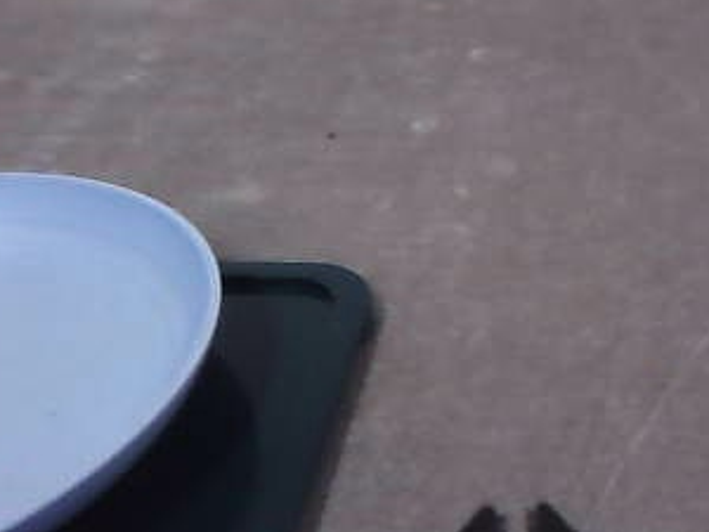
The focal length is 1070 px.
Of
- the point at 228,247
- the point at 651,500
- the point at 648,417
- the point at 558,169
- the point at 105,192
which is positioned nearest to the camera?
the point at 651,500

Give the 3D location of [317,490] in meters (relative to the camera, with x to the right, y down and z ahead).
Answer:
(-0.010, 0.061, 0.294)

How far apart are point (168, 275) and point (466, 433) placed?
108mm

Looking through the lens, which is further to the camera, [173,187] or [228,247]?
[173,187]

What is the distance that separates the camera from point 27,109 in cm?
52.7

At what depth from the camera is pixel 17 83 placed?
1.826 feet

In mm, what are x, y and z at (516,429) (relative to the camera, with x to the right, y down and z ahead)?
(47, 48, 307)

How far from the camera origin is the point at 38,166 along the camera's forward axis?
1.567ft

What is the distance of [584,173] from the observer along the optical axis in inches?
16.90

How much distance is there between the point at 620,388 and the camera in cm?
31.6

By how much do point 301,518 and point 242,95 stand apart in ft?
0.942

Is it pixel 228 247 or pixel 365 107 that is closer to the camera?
pixel 228 247

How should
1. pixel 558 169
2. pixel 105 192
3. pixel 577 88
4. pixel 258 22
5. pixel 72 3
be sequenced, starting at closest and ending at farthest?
pixel 105 192
pixel 558 169
pixel 577 88
pixel 258 22
pixel 72 3

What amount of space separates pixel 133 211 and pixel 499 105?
193 millimetres

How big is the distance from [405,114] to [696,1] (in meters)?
0.210

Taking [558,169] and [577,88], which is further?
[577,88]

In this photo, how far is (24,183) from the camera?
394 millimetres

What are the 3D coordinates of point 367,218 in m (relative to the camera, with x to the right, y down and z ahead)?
(0.005, -0.018, 0.416)

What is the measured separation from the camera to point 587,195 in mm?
416

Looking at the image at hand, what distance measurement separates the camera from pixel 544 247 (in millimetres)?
387

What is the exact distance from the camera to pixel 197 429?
0.316 m

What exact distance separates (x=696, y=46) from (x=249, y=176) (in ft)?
0.797

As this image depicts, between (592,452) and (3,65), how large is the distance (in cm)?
40.2
